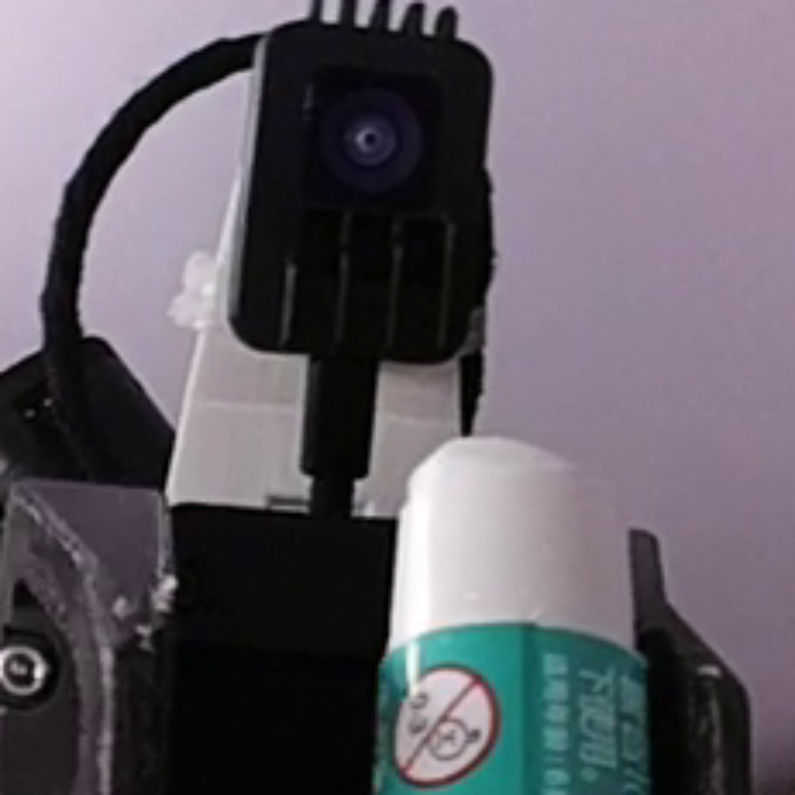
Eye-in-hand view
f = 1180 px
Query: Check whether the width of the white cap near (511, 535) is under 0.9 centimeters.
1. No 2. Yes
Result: 1
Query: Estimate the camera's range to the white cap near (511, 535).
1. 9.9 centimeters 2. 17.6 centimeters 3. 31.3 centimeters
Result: 1
